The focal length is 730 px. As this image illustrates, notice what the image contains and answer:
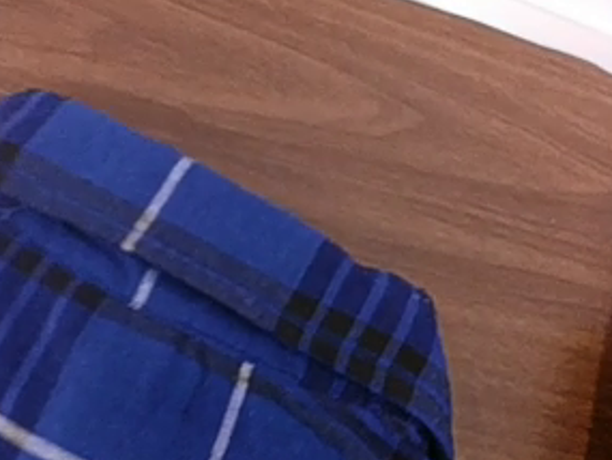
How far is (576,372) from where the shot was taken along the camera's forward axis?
204 mm

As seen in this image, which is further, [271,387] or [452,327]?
[452,327]

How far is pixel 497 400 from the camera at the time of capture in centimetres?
19.9

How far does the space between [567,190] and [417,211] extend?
54mm

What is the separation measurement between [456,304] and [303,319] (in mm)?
55

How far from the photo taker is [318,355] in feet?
0.563

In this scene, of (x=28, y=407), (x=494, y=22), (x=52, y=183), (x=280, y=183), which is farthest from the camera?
(x=494, y=22)

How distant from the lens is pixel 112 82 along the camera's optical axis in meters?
0.225

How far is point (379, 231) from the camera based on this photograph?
21.5 cm

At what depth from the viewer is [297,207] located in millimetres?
215

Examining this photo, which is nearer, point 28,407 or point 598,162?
point 28,407

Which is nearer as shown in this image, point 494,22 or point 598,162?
point 598,162

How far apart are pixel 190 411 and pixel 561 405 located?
107mm

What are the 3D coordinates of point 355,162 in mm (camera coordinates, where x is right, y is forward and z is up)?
(15, 223, 21)

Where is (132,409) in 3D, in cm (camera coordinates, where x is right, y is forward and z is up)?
(-4.2, 16.8, -4.2)

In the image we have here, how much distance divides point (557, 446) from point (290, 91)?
13.6 centimetres

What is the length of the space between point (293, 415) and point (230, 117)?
0.318 ft

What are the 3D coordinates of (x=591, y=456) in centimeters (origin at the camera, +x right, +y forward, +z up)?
(8.3, 19.5, -6.6)

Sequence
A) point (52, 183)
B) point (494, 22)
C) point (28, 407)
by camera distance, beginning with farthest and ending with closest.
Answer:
1. point (494, 22)
2. point (52, 183)
3. point (28, 407)

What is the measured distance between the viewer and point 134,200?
7.36 inches

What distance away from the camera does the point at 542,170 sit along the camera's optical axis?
9.10 inches

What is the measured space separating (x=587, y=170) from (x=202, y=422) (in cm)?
15.2

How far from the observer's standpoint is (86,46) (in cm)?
22.9
